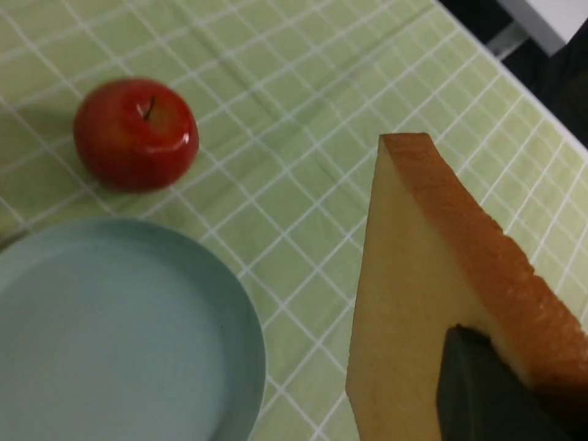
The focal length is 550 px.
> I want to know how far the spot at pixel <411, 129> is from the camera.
The spot at pixel <411, 129> sits about 56cm away.
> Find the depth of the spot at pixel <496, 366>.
10cm from the camera.
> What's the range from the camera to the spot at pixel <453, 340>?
That's 11cm.
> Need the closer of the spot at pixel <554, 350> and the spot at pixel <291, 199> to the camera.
Pretty sure it's the spot at pixel <554, 350>.
